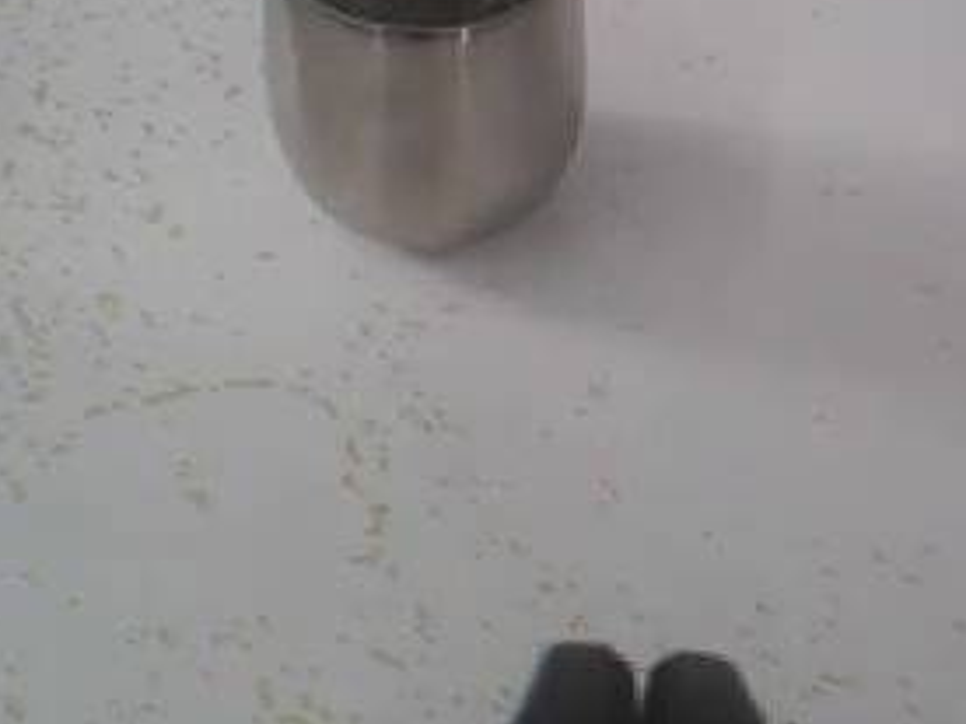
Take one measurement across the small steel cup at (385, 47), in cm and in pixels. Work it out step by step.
Actual size: about 7.0 cm
Endpoints: (267, 47), (582, 47)
Size in the image = 582 - 267 = 315 px
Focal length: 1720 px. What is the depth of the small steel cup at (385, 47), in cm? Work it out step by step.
Depth = focal length * actual size / size in the image = 1720 * 7.0 / 315 = 38.2 cm
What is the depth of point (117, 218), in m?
0.42
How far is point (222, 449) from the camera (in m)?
0.38
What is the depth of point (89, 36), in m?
0.47
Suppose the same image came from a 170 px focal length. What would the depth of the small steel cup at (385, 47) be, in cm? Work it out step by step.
Depth = focal length * actual size / size in the image = 170 * 7.0 / 315 = 3.8 cm
